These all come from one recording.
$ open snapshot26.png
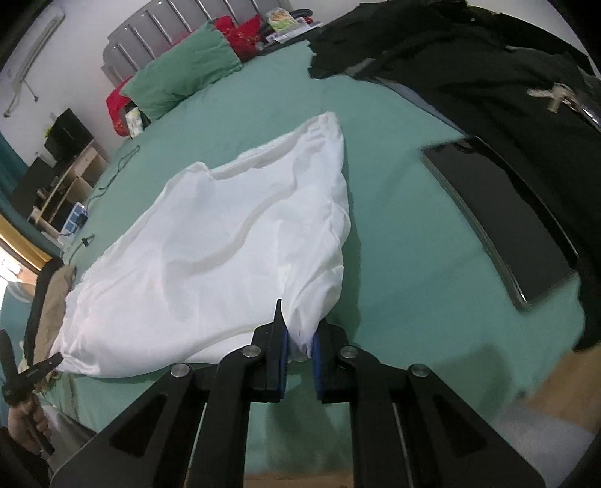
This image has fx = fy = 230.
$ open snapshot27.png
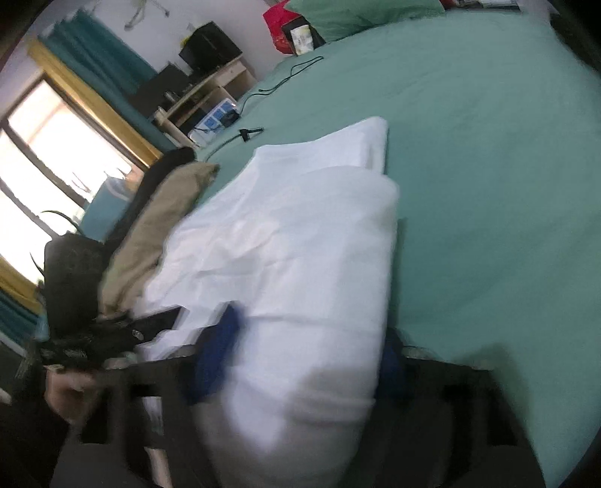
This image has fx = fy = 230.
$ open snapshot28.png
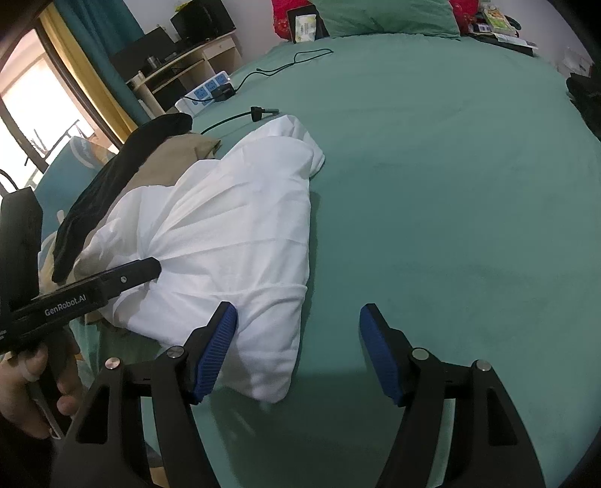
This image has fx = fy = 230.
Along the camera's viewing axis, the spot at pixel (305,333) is 134 millimetres out.
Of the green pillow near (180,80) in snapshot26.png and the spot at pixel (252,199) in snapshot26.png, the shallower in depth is the spot at pixel (252,199) in snapshot26.png.
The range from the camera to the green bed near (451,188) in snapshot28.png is 154 millimetres.
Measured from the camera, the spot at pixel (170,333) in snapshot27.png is 138 millimetres away.
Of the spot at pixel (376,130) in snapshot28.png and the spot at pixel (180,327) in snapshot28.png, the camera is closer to the spot at pixel (180,327) in snapshot28.png.
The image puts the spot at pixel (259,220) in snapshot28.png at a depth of 128 millimetres.
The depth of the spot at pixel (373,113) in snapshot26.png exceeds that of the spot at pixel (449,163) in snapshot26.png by 81 millimetres.
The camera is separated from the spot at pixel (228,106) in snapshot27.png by 629 millimetres.
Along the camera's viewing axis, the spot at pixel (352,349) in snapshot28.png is 120 millimetres out.
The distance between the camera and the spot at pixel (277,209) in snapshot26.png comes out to 180 millimetres.
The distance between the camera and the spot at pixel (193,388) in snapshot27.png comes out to 67 millimetres.
